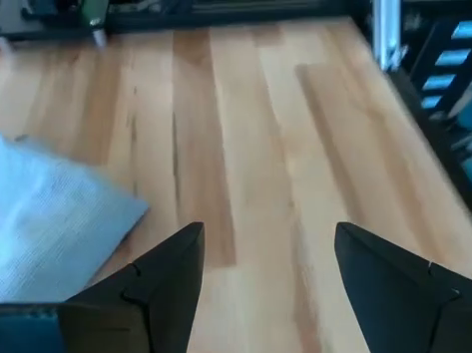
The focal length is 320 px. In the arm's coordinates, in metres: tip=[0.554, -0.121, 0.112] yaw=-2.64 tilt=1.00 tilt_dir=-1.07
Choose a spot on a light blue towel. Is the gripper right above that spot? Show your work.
Light blue towel: pixel (29, 219)
Spot straight below the gripper: (263, 326)
Gap right in the image ~ -0.161 m
Gap up in the image ~ 0.063 m
Image right, in the arm's axes = (cos(yaw), sin(yaw)) = (cos(-2.64), sin(-2.64)) = (-0.877, -0.481)
Image up, in the arm's axes = (-sin(yaw), cos(yaw)) = (0.481, -0.877)
Move = gap right * image right + gap up * image up = -0.161 * (-0.877, -0.481) + 0.063 * (0.481, -0.877) = (0.172, 0.022) m
Target = tip + move = (0.554, -0.121) + (0.172, 0.022) = (0.726, -0.099) m
Length of the move = sqrt(0.172**2 + 0.022**2) = 0.173 m
Lined up (within 0.02 m)? 0.173 >= 0.02, so no
